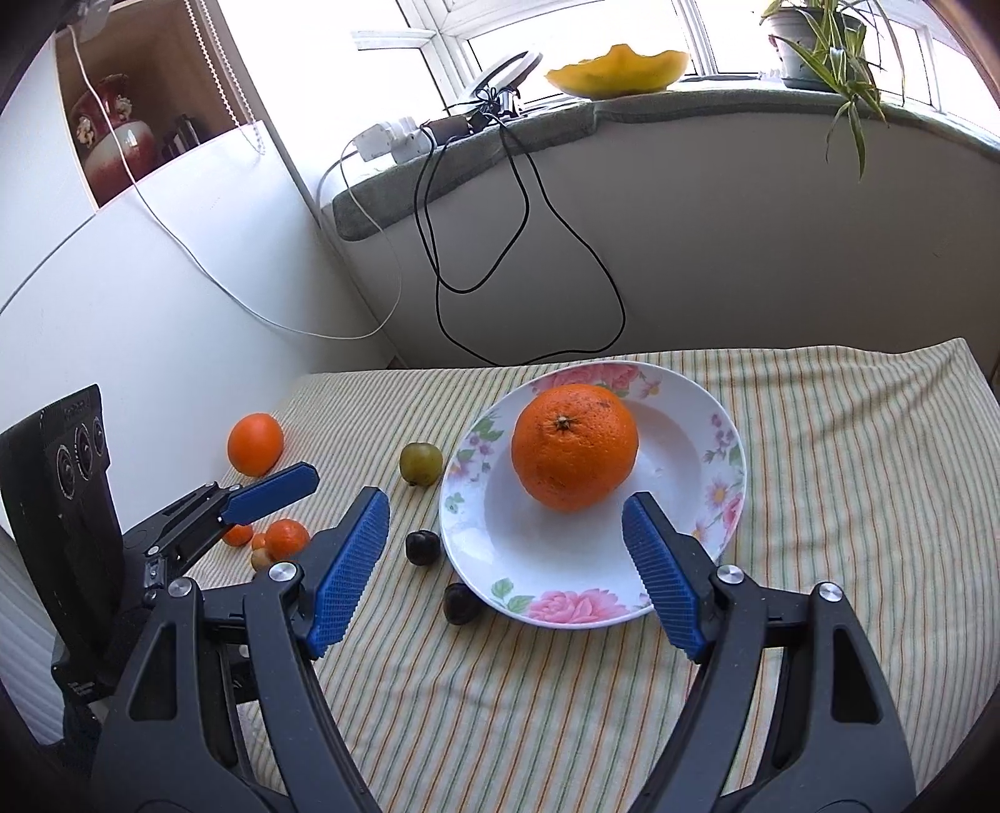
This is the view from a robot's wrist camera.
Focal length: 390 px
> Set the gripper width for the small orange at 574,441: how wide is it? Reply in plain English.
About 70 mm.
> Report the depth value at the small orange at 574,441. Reply in plain English.
Depth: 189 mm.
